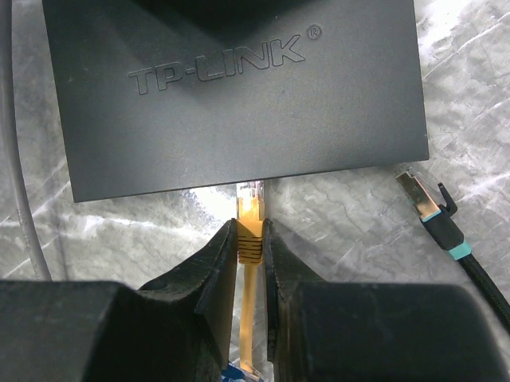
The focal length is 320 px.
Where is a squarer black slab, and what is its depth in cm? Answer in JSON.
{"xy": [183, 95], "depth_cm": 13.4}
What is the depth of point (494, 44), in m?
0.127
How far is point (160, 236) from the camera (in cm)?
17.0
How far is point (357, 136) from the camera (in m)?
0.120
